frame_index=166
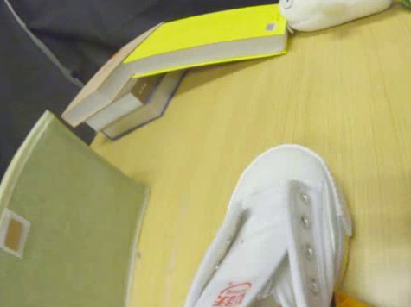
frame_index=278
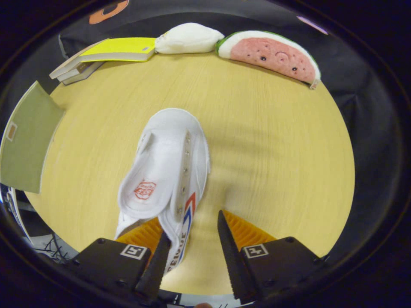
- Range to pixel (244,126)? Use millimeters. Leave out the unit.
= 209
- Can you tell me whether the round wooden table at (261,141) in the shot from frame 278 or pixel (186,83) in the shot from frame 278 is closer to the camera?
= round wooden table at (261,141) in the shot from frame 278
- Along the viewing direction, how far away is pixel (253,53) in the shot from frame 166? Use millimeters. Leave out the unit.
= 393
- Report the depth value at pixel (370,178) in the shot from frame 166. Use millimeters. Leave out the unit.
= 173
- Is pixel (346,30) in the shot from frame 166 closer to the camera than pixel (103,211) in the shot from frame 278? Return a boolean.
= false
